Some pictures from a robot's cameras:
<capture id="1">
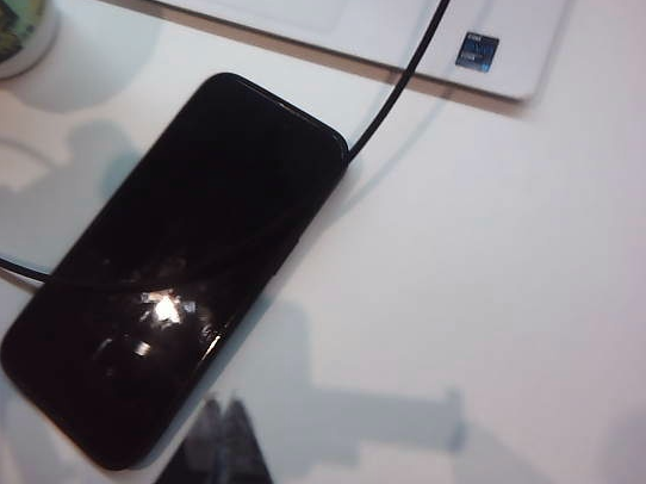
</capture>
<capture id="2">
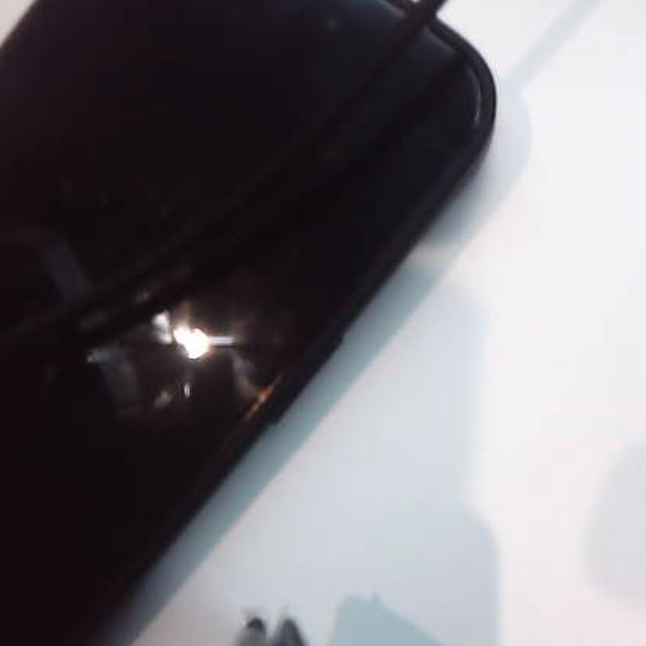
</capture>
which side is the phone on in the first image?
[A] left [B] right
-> A
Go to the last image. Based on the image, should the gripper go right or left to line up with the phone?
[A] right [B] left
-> B
